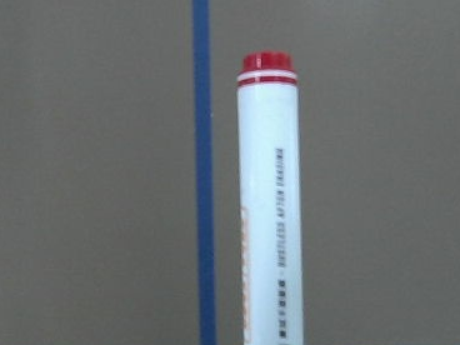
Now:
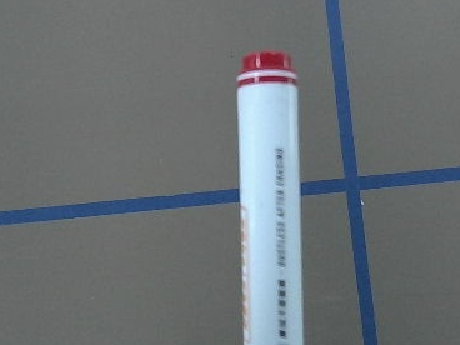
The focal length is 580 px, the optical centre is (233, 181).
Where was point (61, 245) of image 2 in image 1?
out of view
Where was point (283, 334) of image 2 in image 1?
moved
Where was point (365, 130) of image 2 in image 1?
[231, 295]
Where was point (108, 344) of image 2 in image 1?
out of view
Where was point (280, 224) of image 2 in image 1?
moved
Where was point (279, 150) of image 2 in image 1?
moved
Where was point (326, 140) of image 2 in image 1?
[182, 303]
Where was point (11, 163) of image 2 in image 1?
out of view
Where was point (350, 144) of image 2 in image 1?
[211, 310]
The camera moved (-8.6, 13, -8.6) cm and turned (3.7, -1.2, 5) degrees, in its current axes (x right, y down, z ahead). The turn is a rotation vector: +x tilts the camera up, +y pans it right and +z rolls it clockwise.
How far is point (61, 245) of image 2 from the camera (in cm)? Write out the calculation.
Match in image 1: out of view, so can't triangulate
Depth ~ 42.8 cm
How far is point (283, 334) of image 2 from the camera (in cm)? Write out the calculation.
Match in image 1: it moved, so can't triangulate
Depth ~ 14.0 cm
